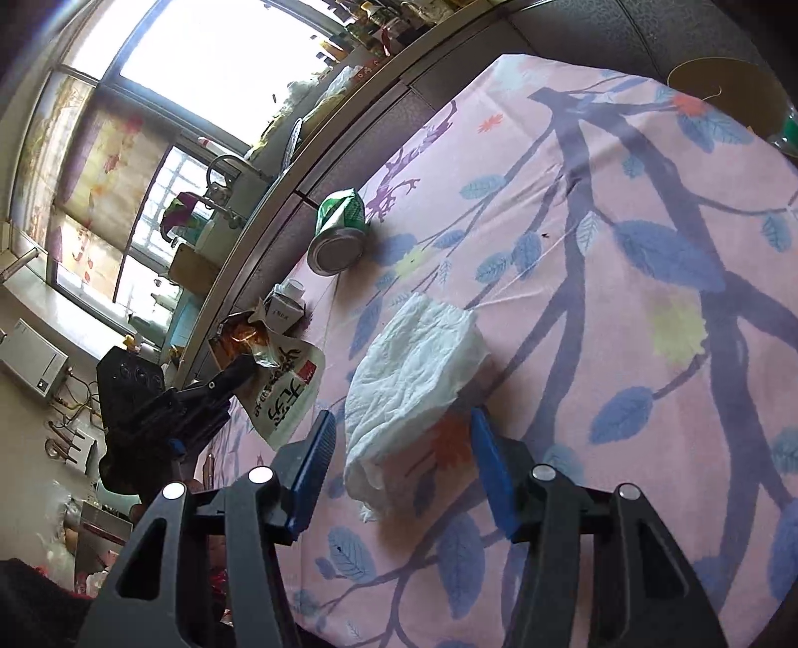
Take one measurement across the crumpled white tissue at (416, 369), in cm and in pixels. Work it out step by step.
Real size ≈ 9.5 cm
Endpoints: (347, 479), (456, 307)
Size in pixels = √((456 − 347)² + (479 − 307)²) = 204 px
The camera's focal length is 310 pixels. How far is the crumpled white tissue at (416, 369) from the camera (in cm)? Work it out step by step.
Depth = focal length × real size / size in pixels = 310 × 9.5 / 204 = 14.4 cm
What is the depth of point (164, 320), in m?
1.363
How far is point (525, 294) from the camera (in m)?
0.138
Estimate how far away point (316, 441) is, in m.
0.106
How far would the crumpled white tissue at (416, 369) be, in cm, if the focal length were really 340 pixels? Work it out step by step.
Depth = focal length × real size / size in pixels = 340 × 9.5 / 204 = 15.8 cm
